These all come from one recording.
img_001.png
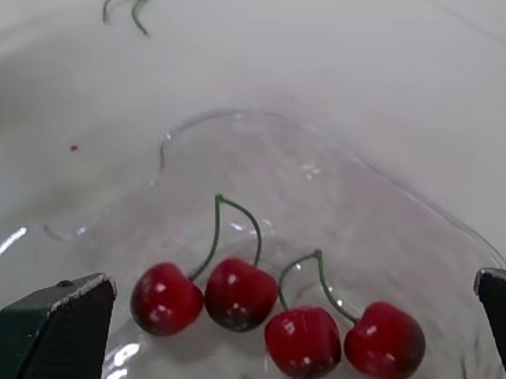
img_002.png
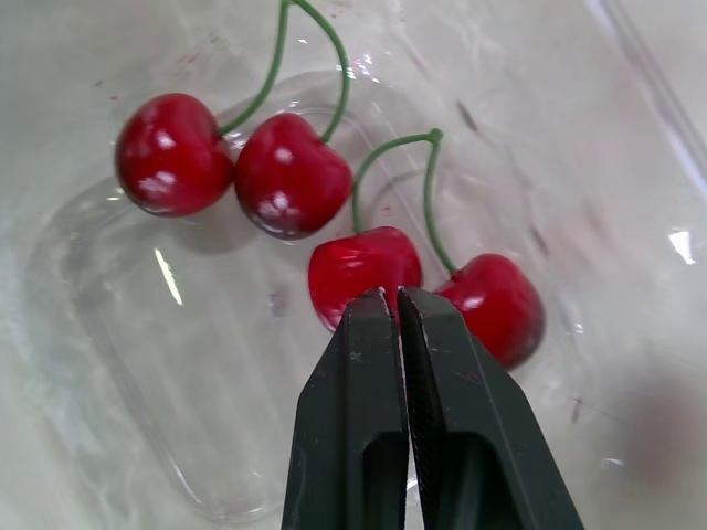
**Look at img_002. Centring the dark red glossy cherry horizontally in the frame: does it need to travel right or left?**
Right.

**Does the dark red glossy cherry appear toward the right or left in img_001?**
Right.

